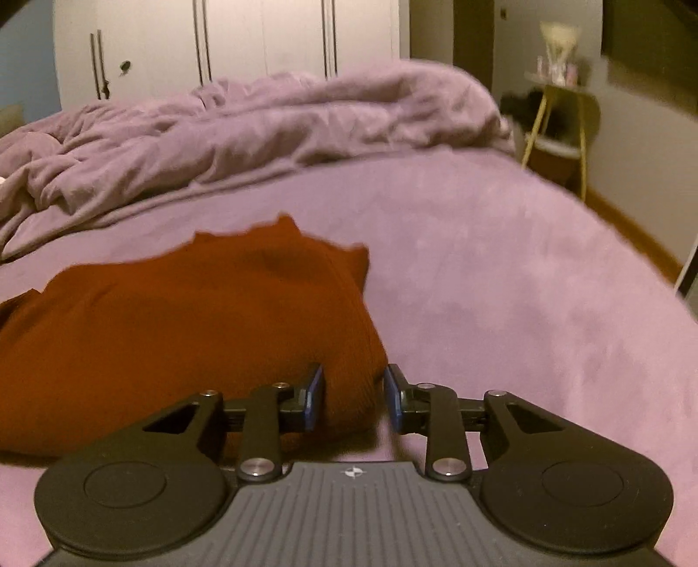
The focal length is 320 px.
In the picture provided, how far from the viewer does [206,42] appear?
1.462 metres

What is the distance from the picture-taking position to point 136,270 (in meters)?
0.271

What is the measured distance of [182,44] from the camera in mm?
1419

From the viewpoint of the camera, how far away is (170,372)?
153 mm

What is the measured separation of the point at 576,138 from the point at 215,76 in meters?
2.457

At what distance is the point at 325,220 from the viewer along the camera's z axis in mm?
365

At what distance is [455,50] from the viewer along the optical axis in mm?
3055

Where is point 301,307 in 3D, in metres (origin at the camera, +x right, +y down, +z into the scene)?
(-0.033, 0.009, 0.205)

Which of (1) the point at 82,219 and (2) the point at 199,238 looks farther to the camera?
(1) the point at 82,219

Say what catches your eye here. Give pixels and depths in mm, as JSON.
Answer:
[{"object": "crumpled mauve duvet", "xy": [261, 127], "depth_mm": 501}, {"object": "small gold-legged side table", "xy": [557, 90], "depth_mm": 1501}]

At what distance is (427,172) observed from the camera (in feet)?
1.558

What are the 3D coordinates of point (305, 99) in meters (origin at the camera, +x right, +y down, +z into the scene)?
(-0.099, -0.399, 0.582)

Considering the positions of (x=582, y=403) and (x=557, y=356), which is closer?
(x=582, y=403)

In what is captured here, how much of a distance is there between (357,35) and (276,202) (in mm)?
1942

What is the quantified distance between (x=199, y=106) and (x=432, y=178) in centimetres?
74.9

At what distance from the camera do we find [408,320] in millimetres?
236

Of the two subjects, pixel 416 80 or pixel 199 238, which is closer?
pixel 199 238

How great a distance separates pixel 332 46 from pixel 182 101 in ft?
4.633
